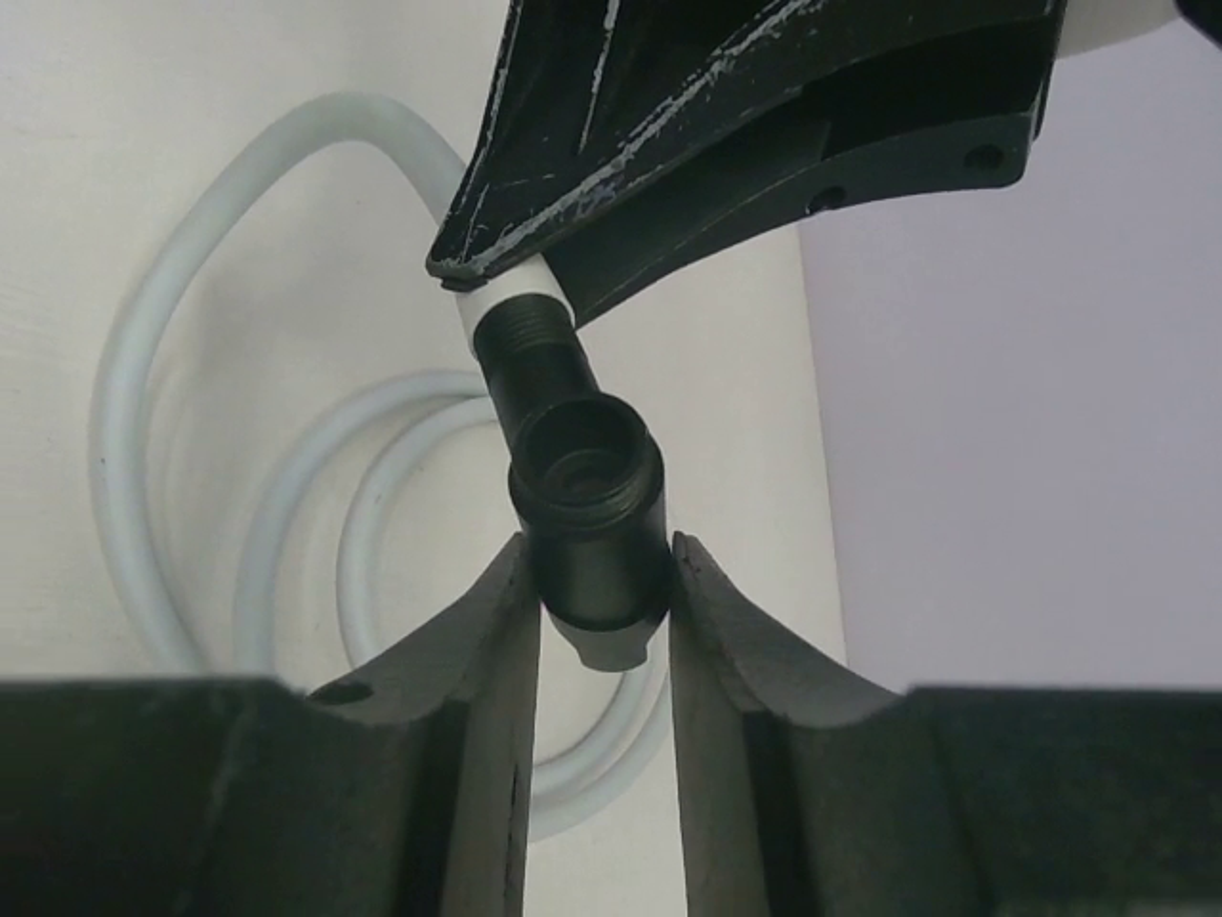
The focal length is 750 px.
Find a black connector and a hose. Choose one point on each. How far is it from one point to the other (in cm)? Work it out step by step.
Black connector: at (587, 482), depth ≈ 11.4 cm
Hose: at (587, 774), depth ≈ 41.8 cm
Offset across the image ≈ 17.0 cm
Depth offset = 41.8 - 11.4 = 30.4 cm
Total distance = √(offset across the image² + depth offset²) = √(17.0² + 30.4²) = 34.8 cm
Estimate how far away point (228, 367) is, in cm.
33.2
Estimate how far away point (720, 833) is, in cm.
7.0
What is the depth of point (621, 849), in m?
0.423
